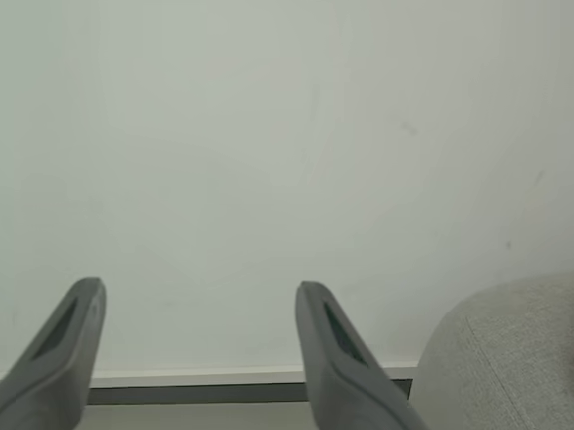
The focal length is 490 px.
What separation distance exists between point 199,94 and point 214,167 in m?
0.10

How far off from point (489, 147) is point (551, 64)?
10.7 cm

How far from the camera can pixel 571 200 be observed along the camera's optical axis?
67.3 cm

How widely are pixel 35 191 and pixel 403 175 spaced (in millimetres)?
515

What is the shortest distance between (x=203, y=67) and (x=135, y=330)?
0.42 m

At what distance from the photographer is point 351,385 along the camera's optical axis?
81 mm

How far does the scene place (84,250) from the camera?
0.71 metres

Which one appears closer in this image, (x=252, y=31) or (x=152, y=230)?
(x=252, y=31)

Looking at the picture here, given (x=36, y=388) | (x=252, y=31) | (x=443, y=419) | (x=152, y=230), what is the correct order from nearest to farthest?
(x=36, y=388), (x=443, y=419), (x=252, y=31), (x=152, y=230)

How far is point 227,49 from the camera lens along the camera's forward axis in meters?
0.61

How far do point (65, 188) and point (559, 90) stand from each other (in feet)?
2.10

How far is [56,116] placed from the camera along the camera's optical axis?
0.64 metres

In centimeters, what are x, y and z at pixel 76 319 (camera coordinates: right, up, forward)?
(-4.0, -2.0, 8.6)

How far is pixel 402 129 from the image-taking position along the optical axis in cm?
64.3

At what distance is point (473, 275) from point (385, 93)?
282 mm

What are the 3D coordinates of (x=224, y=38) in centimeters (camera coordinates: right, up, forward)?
(-7.9, 21.3, 60.5)

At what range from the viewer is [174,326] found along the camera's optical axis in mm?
755

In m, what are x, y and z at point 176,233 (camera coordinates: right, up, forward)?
(-0.163, -0.027, 0.698)

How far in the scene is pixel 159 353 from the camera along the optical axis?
0.78 metres

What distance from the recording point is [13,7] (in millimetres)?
588

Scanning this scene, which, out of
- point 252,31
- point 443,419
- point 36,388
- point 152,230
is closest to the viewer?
point 36,388

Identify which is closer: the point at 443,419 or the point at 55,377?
the point at 55,377

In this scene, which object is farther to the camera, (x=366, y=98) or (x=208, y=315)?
(x=208, y=315)
